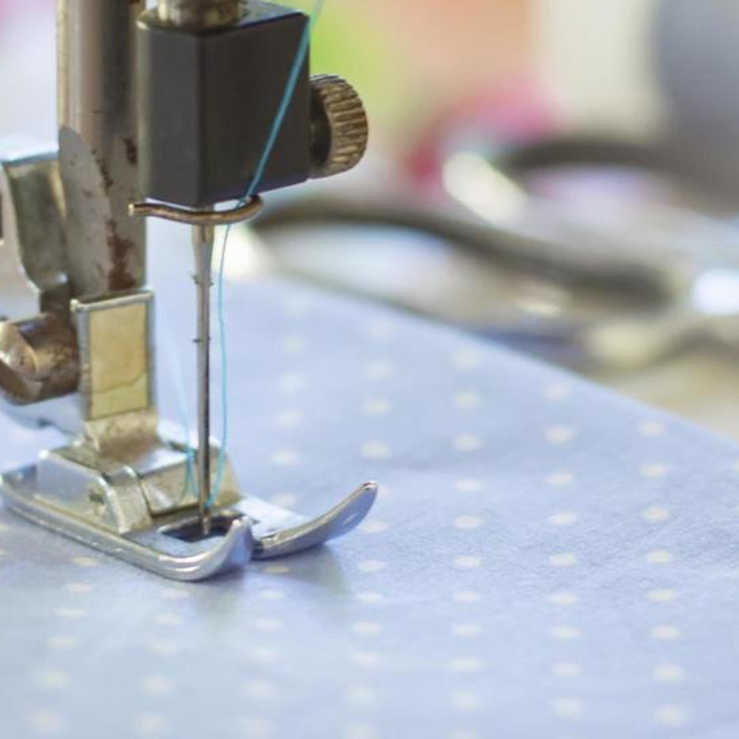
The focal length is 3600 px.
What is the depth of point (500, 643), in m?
0.273
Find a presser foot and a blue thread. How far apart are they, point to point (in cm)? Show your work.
Presser foot: pixel (171, 530), depth ≈ 28.7 cm
Blue thread: pixel (262, 171), depth ≈ 27.3 cm
Offset in the image plane ≈ 2.9 cm
Depth offset = 28.7 − 27.3 = 1.4 cm
Straight-line distance = √(offset in the image plane² + depth offset²) = √(2.9² + 1.4²) = 3.2 cm
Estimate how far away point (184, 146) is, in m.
0.269
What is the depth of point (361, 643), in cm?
27.2
